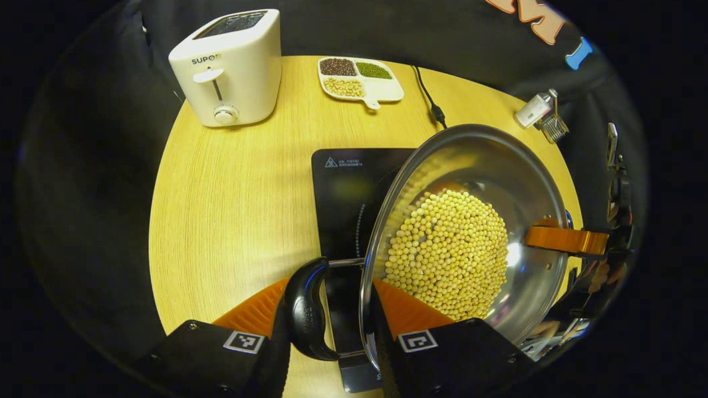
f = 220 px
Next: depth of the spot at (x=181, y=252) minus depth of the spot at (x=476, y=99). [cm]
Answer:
-25.3cm
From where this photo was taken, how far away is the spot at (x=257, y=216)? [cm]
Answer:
22.8cm
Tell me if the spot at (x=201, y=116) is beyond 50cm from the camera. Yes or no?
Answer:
no
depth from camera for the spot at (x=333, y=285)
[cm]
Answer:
19.0cm
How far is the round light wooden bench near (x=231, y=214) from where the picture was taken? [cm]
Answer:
22.1cm
